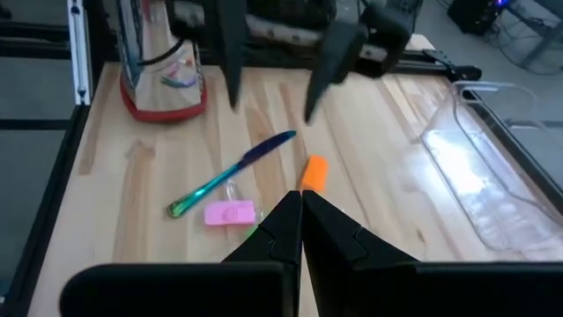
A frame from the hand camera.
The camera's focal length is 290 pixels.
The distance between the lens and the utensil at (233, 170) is 39.8 centimetres.
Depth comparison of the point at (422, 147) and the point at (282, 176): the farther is the point at (422, 147).
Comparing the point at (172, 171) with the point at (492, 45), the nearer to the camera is the point at (172, 171).
